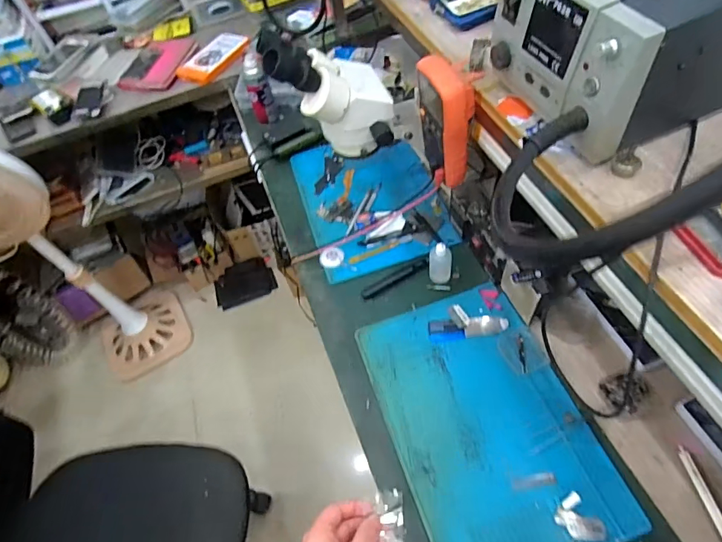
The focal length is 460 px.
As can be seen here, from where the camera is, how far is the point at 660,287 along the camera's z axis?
39.1 centimetres

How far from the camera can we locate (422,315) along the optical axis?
0.730m

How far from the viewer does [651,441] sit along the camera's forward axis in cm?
58.8

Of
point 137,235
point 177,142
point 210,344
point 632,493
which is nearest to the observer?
point 632,493

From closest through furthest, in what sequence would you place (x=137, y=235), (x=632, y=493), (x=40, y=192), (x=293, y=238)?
(x=632, y=493), (x=293, y=238), (x=40, y=192), (x=137, y=235)

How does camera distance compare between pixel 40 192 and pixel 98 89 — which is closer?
pixel 40 192

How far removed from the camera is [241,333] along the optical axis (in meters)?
1.636

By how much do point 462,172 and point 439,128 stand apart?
82 millimetres

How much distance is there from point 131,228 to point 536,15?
175.2cm

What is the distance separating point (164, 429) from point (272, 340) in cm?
43.2

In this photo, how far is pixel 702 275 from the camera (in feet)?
1.251

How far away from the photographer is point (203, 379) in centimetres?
154.6

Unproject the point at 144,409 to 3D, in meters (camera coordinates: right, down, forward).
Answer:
(-0.702, 0.449, 1.491)

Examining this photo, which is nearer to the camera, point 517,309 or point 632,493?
point 632,493

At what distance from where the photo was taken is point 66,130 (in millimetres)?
1118

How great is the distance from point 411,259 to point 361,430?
29.8 centimetres

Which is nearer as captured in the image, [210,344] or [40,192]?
[40,192]

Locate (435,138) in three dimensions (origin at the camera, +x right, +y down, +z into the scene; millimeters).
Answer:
(104, -184, 637)

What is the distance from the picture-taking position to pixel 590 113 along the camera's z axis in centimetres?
42.7

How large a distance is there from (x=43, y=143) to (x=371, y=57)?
0.820m

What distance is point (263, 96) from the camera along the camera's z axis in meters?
1.014

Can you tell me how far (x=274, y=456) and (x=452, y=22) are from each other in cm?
126.5

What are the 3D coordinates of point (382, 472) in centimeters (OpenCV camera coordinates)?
(2.8, 26.6, 60.7)
